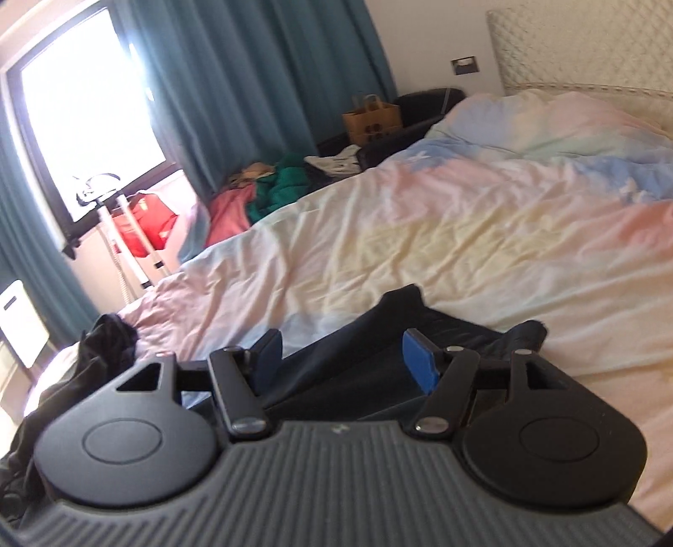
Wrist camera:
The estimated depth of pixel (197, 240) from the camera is 1.34 metres.
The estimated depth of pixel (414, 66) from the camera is 1.43 metres.
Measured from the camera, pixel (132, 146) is 1.49 metres away.
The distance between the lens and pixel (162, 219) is 1.29 metres.
